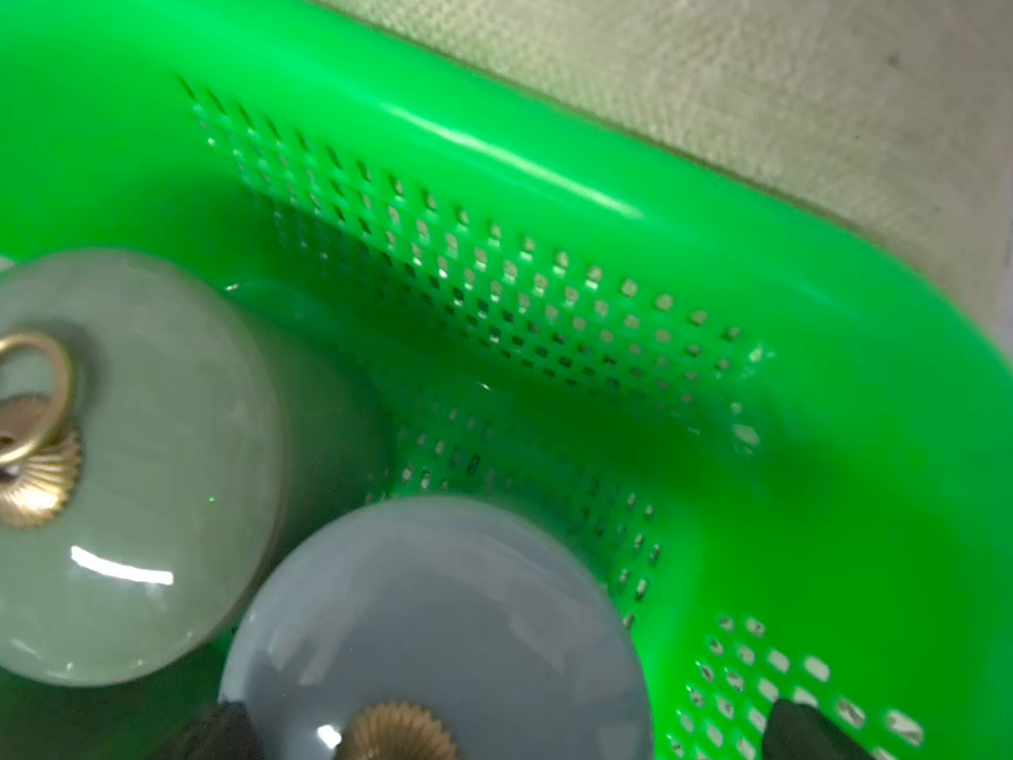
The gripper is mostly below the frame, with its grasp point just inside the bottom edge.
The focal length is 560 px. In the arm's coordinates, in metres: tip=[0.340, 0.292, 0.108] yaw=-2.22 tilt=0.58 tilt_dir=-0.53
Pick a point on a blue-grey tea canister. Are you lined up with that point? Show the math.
Blue-grey tea canister: pixel (447, 624)
Where the gripper would land: (509, 739)
Gap right in the picture ≈ -0.011 m
Gap up in the picture ≈ 0.018 m
Picture right, in the arm's axes = (cos(yaw), sin(yaw)) = (cos(-2.22), sin(-2.22)) = (-0.605, -0.797)
Picture up, in the arm's axes = (-sin(yaw), cos(yaw)) = (0.797, -0.605)
Move = gap right × picture right + gap up × picture up = -0.011 × (-0.605, -0.797) + 0.018 × (0.797, -0.605) = (0.021, -0.002) m
Target = tip + move = (0.340, 0.292) + (0.021, -0.002) = (0.361, 0.290) m
Distance to move = √(0.021² + (-0.002)²) = 0.021 m
Lined up (within 0.02 m)? 0.021 ≥ 0.02, so no
